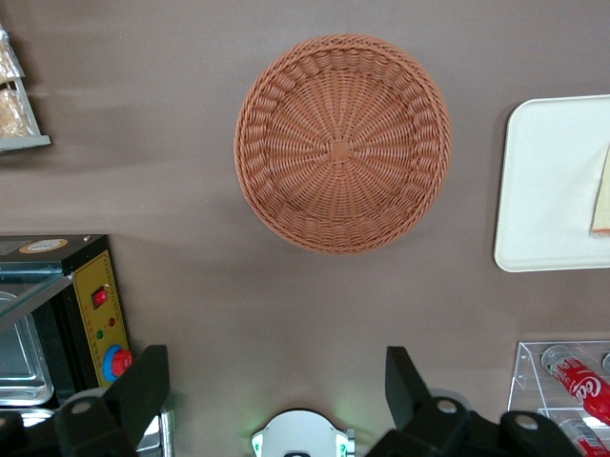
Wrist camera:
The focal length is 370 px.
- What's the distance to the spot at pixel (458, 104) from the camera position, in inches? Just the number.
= 20.8
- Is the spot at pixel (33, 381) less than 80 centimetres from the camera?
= Yes
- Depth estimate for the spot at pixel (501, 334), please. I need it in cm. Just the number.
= 64.7
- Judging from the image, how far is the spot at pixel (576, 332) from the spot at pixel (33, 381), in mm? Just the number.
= 900
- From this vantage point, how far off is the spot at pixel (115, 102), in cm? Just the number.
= 54.3
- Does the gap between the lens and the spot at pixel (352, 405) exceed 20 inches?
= Yes
